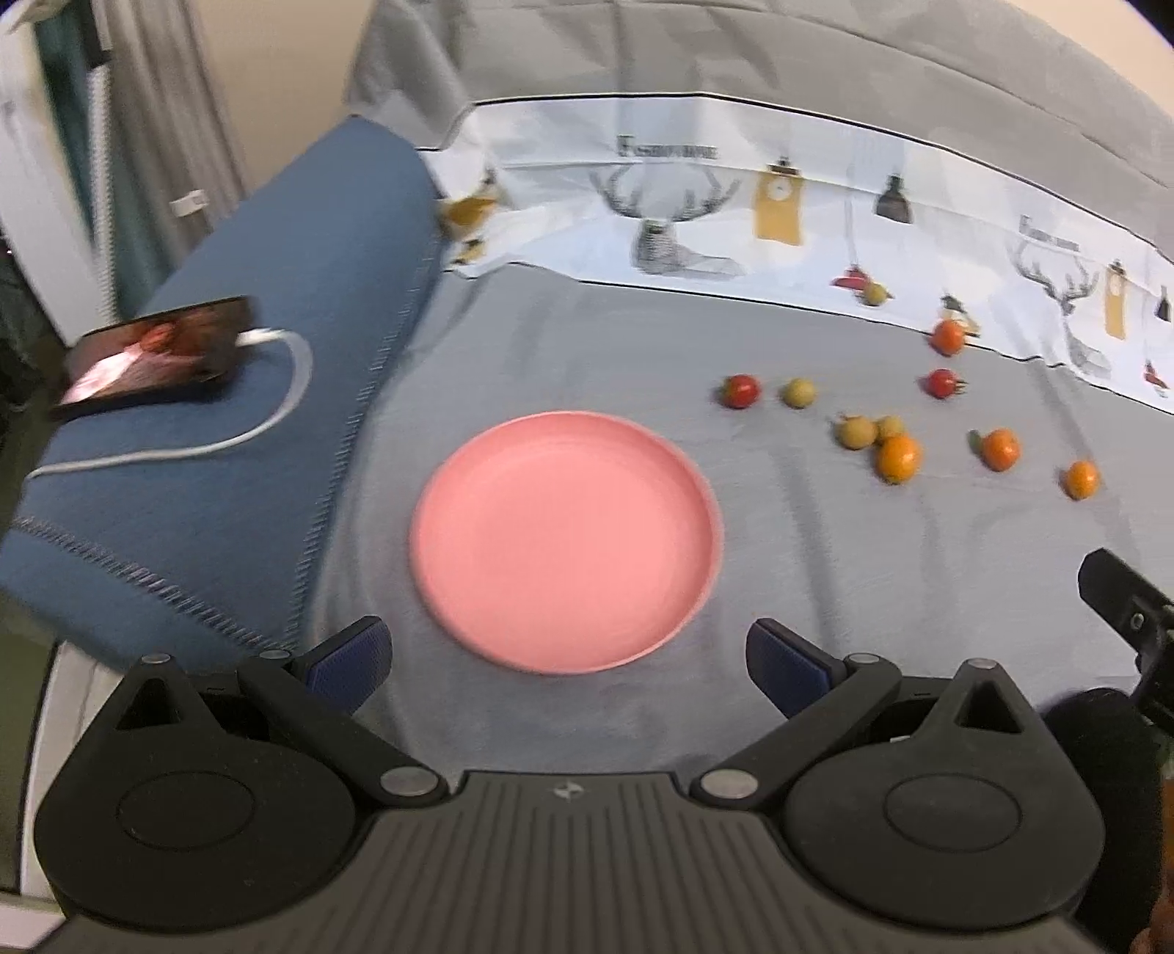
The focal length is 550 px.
Operator: Can you estimate how wide the pink plate at (569, 534) actually is?
Robot: 20.4 cm
Operator: From this vantage point, how far off is the pink plate at (569, 534)?
Robot: 37.4 cm
Operator: Of the two, the red tomato at (739, 392) and the phone at (181, 352), which one is farther back?
Robot: the red tomato
